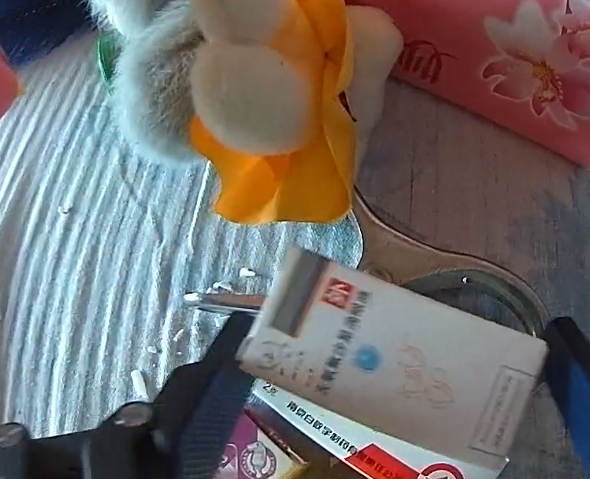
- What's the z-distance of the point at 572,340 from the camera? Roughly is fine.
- The camera is 9 centimeters from the point at 572,340.
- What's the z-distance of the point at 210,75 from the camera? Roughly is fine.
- The camera is 8 centimeters from the point at 210,75.
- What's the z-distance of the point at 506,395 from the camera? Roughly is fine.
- The camera is 9 centimeters from the point at 506,395.
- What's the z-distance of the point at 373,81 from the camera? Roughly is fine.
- The camera is 14 centimeters from the point at 373,81.
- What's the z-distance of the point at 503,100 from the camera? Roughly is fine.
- The camera is 15 centimeters from the point at 503,100.
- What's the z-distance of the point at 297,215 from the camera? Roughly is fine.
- The camera is 12 centimeters from the point at 297,215.
